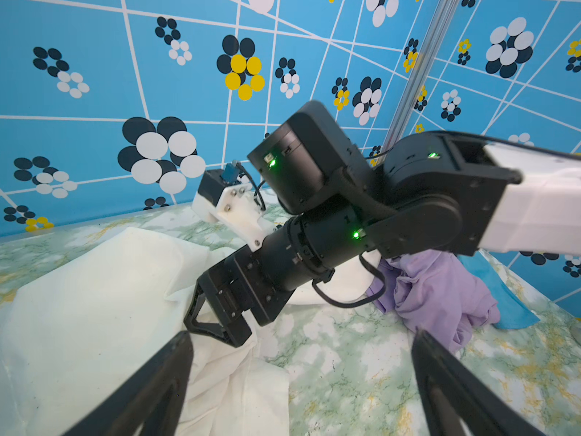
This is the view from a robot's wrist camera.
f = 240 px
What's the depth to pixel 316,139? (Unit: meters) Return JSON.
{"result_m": 0.158}
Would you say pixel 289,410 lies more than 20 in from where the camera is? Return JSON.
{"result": false}
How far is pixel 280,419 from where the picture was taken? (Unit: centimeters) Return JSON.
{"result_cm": 31.9}
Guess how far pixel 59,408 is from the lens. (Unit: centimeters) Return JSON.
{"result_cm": 23.8}
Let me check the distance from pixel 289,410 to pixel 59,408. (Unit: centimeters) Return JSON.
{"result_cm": 24.1}
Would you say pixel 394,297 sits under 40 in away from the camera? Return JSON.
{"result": true}
